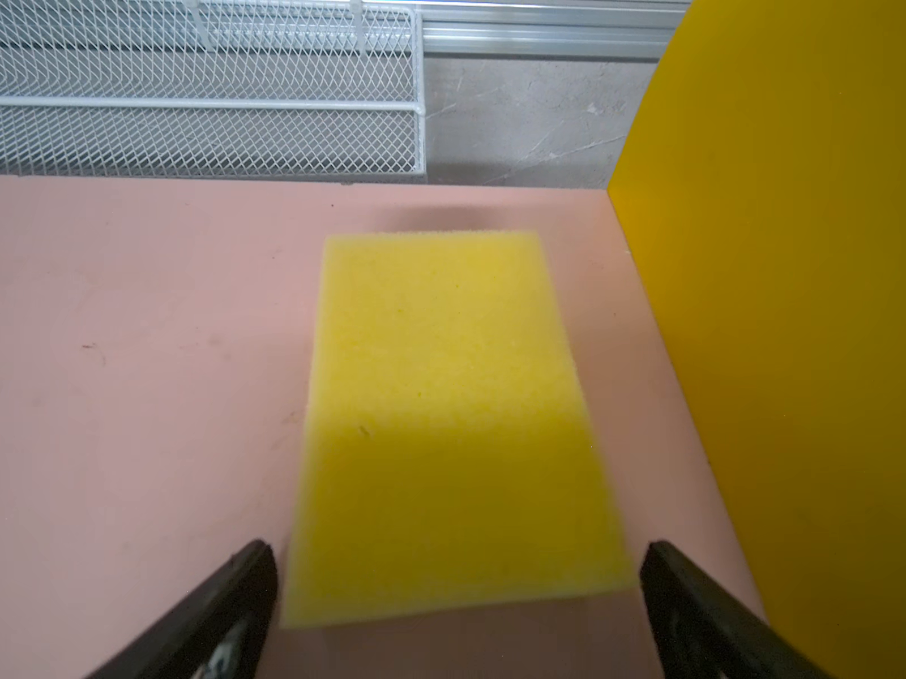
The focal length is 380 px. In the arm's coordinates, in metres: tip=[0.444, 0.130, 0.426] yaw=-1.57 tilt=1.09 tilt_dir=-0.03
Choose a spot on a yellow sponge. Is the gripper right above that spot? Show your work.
Yellow sponge: at (440, 410)
Where the gripper would land: (456, 556)
Gap right in the image ≈ -0.005 m
Gap up in the image ≈ 0.028 m
Image right, in the arm's axes = (cos(yaw), sin(yaw)) = (cos(-1.57), sin(-1.57)) = (0.001, -1.000)
Image up, in the arm's axes = (-sin(yaw), cos(yaw)) = (1.000, 0.001)
Move = gap right × image right + gap up × image up = -0.005 × (0.001, -1.000) + 0.028 × (1.000, 0.001) = (0.028, 0.005) m
Goal = tip + move = (0.444, 0.130) + (0.028, 0.005) = (0.472, 0.135) m
Length of the move = √(0.028² + 0.005²) = 0.028 m
Lined up (within 0.02 m)? 0.028 ≥ 0.02, so no
